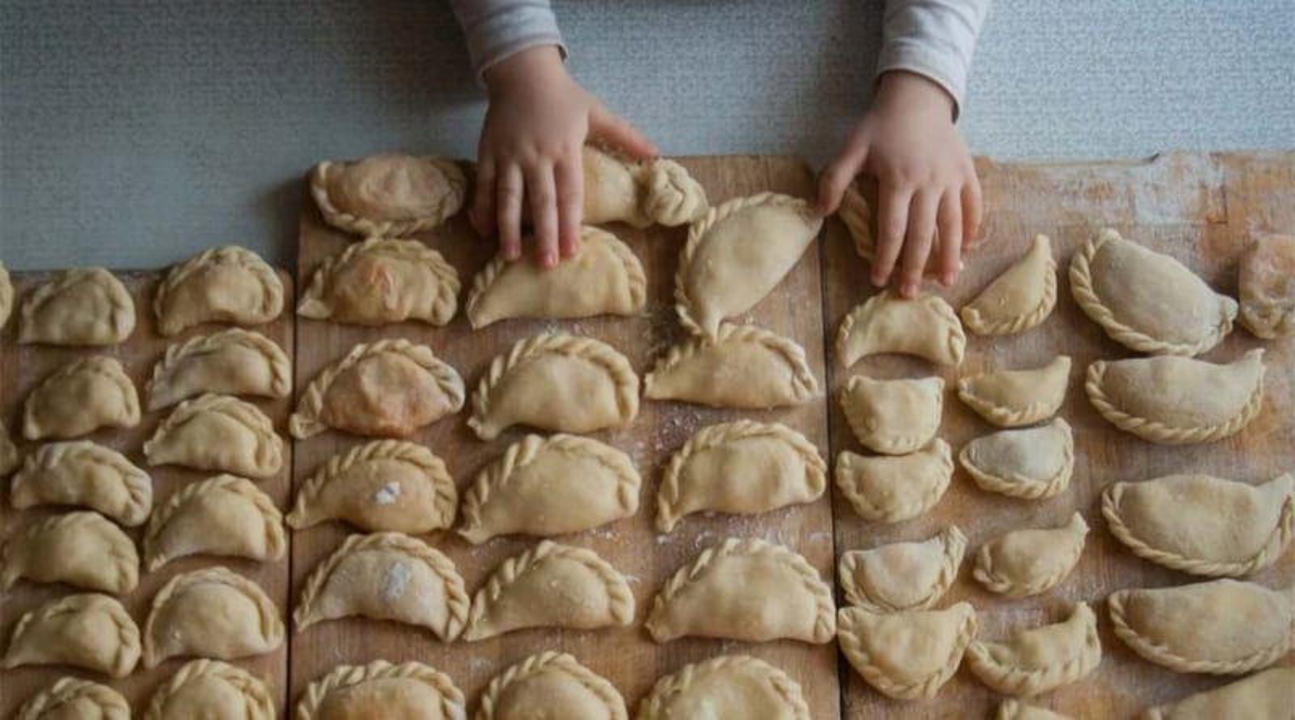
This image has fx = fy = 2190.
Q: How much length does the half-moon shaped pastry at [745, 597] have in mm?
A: Approximately 93 millimetres
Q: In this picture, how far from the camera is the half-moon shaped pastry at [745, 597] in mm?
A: Approximately 1149 millimetres
